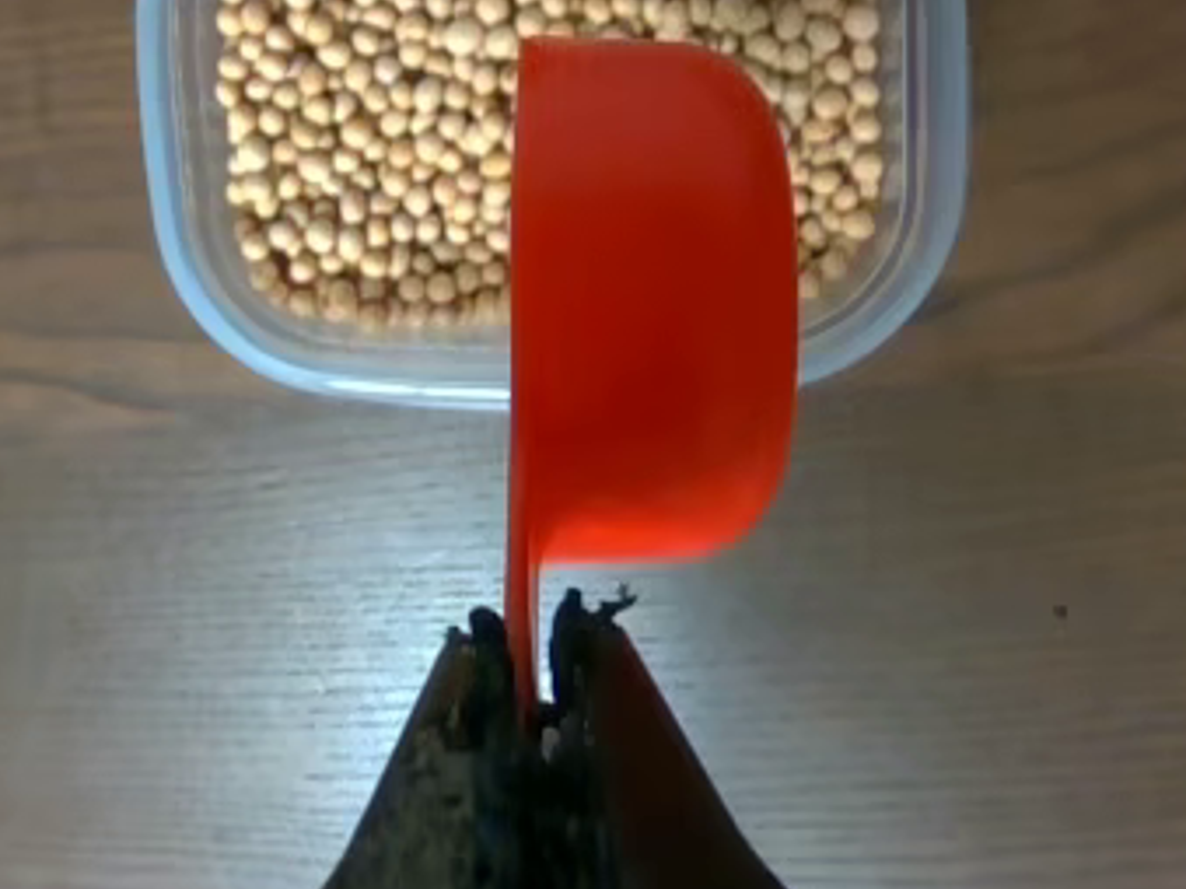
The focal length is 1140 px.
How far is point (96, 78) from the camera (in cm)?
30.7
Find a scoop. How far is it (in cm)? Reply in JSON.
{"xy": [655, 236], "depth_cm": 10.0}
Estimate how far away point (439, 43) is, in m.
0.238
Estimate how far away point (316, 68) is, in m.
0.239
